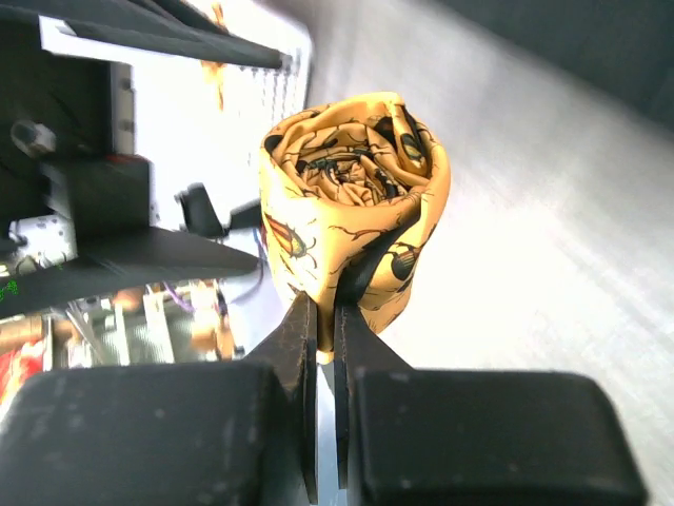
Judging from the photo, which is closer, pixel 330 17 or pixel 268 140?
pixel 268 140

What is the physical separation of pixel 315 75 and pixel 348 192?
386 mm

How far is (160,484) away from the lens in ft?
0.097

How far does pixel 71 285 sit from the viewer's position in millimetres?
176

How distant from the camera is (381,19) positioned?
341mm

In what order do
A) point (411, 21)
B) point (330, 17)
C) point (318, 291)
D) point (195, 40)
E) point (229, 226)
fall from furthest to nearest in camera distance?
1. point (229, 226)
2. point (330, 17)
3. point (411, 21)
4. point (195, 40)
5. point (318, 291)

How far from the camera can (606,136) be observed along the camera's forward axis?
19.9 cm

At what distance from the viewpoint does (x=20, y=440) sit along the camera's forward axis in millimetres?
31

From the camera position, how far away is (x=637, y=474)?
0.030m

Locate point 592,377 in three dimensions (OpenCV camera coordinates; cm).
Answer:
(2.1, 1.1, 3.4)

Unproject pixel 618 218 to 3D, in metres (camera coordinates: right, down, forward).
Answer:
(0.137, -0.017, 0.200)

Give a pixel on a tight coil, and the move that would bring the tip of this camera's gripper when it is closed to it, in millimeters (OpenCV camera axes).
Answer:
[353, 190], offset (7, -37, -24)

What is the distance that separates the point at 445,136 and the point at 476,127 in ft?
0.096

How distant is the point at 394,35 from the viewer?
0.330 m

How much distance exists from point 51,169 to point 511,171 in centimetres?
24.6

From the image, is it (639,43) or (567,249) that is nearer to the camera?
(639,43)

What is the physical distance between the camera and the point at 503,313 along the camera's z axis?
0.274 metres

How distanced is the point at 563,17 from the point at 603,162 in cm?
7.2
